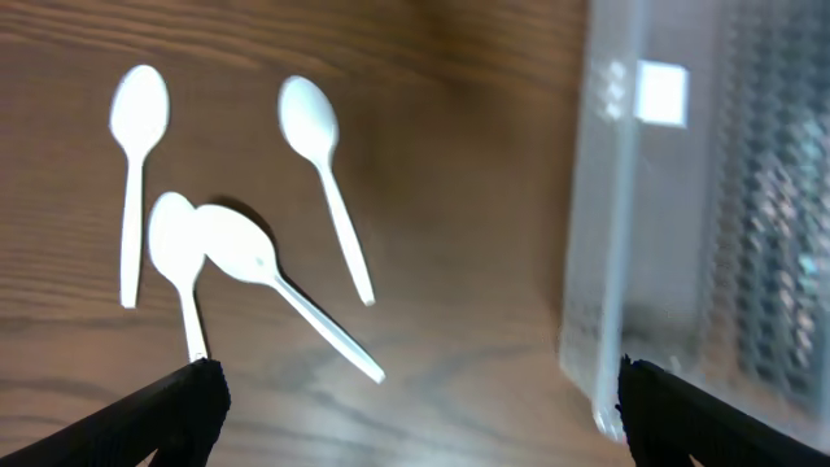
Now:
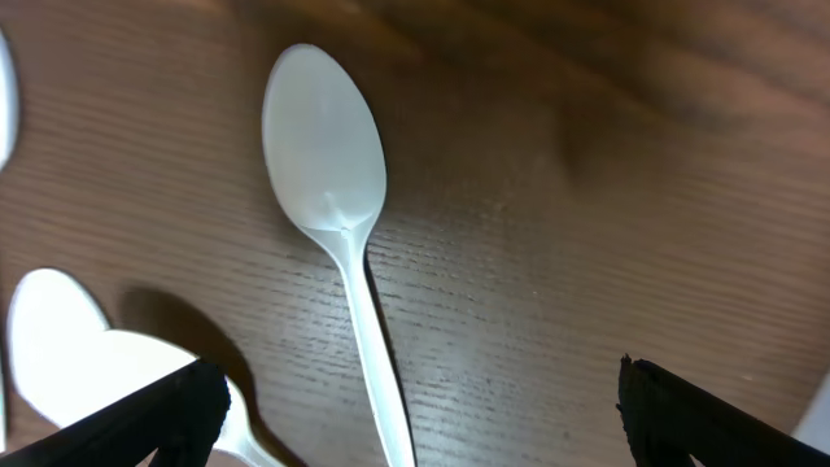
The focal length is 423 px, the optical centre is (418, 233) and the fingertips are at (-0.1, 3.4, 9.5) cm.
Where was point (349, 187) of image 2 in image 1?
[320, 132]
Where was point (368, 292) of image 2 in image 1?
[334, 182]
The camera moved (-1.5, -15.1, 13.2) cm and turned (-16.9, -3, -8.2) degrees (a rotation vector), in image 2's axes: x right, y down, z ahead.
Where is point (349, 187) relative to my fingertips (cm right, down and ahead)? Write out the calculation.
In image 1: (320, 132)
Lens distortion: small
Corrected for the turn = (320, 132) rotated by (16.9, 3, 8.2) degrees = (359, -26)
Disparity in y = -26 − 187 = -213 px
Pixels from centre = -26 − 233 = -259 px
Depth = (focal length × move down − pixels from centre × move ahead) / disparity = (423 × (-15.1) − (-259) × 13.2) / (-213) = (-6387.3 − (-3418.8)) / (-213) = -2968.5 / (-213) = 13.9 cm
Right of the camera = (x − centre x) × depth / focal length = (349 − 418) × 13.9 / 423 = -2.3 cm
Down from the camera = (y − centre y) × depth / focal length = (187 − 233) × 13.9 / 423 = -1.5 cm
Offset = (right, down, depth) − fingertips = (-2.3, -1.5, 13.9) − (-0.1, 3.4, 9.5) = (-2.2, -4.9, 4.4) cm
Between the fingers? no
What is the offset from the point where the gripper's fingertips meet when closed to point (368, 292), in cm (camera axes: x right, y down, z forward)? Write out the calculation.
In image 1: (334, 182)
Lens distortion: small
Corrected for the turn = (334, 182) rotated by (16.9, 3, 8.2) degrees = (369, 37)
Disparity in y = 37 − 292 = -255 px
Pixels from centre = 37 − 233 = -196 px
Depth = (focal length × move down − pixels from centre × move ahead) / disparity = (423 × (-15.1) − (-196) × 13.2) / (-255) = (-6387.3 − (-2587.2)) / (-255) = -3800.1 / (-255) = 14.9 cm
Right of the camera = (x − centre x) × depth / focal length = (368 − 418) × 14.9 / 423 = -1.8 cm
Down from the camera = (y − centre y) × depth / focal length = (292 − 233) × 14.9 / 423 = 2.1 cm
Offset = (right, down, depth) − fingertips = (-1.8, 2.1, 14.9) − (-0.1, 3.4, 9.5) = (-1.7, -1.3, 5.4) cm
Between the fingers? no
